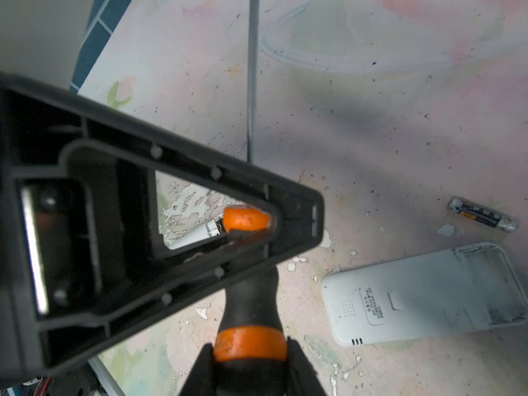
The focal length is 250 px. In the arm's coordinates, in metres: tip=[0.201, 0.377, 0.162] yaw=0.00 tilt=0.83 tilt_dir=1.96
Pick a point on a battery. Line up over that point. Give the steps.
Battery: at (480, 213)
Spot straight below the gripper: (307, 316)
Offset right in the picture ≈ 0.140 m
Offset up in the picture ≈ 0.075 m
Picture right, in the arm's axes = (cos(yaw), sin(yaw)) = (cos(0.00), sin(0.00)) = (1.000, 0.000)
Picture up, in the arm's axes = (-sin(yaw), cos(yaw)) = (0.000, 1.000)
Move = offset right * picture right + offset up * picture up = 0.140 * (1.000, 0.000) + 0.075 * (0.000, 1.000) = (0.140, 0.075) m
Goal = tip + move = (0.201, 0.377) + (0.140, 0.075) = (0.341, 0.452) m
Length of the move = sqrt(0.140^2 + 0.075^2) = 0.159 m
Lined up to begin with (within 0.02 m)? 0.159 >= 0.02, so no
